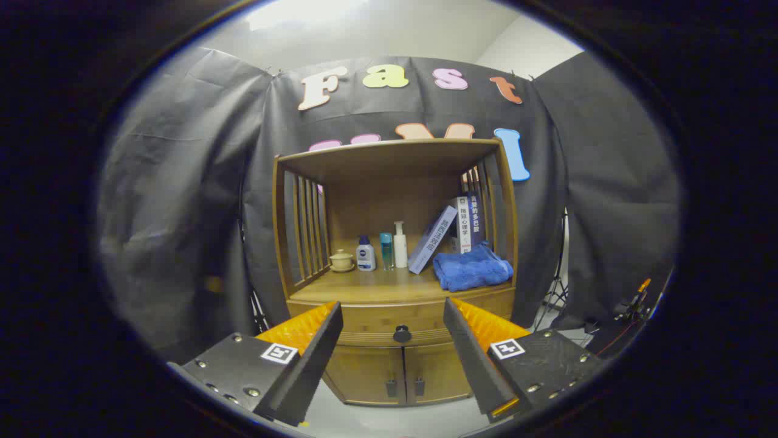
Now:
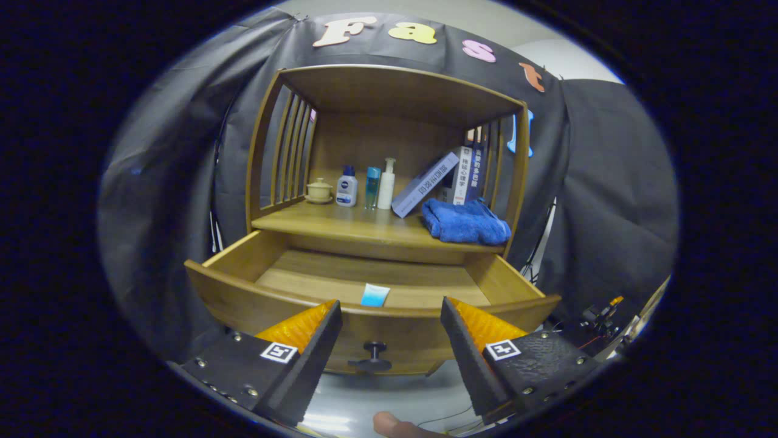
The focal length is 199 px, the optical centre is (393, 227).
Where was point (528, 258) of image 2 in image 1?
[555, 273]
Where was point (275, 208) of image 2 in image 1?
[306, 283]
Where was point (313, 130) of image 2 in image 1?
[324, 204]
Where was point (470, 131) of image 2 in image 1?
[464, 175]
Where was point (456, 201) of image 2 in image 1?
[463, 249]
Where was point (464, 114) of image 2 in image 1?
[454, 159]
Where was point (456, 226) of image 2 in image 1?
[460, 277]
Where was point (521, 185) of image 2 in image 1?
[513, 225]
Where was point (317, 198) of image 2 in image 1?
[341, 267]
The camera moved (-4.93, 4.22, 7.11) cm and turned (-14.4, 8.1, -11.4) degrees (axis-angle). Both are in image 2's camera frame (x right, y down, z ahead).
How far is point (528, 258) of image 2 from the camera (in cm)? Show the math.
In image 1: (555, 273)
Lens distortion: too large to triangulate
Estimated depth ≈ 93.9 cm
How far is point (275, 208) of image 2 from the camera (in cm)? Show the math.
In image 1: (306, 283)
Lens distortion: too large to triangulate
Estimated depth ≈ 42.3 cm
